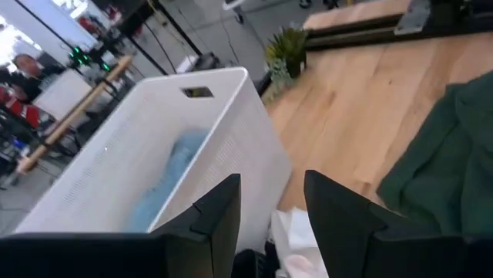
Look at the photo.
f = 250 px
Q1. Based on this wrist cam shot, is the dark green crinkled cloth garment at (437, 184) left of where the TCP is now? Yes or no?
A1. no

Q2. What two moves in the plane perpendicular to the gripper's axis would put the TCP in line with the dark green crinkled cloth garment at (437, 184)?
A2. 20.7 centimeters right; 8.8 centimeters down

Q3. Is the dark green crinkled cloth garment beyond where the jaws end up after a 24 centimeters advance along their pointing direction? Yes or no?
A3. no

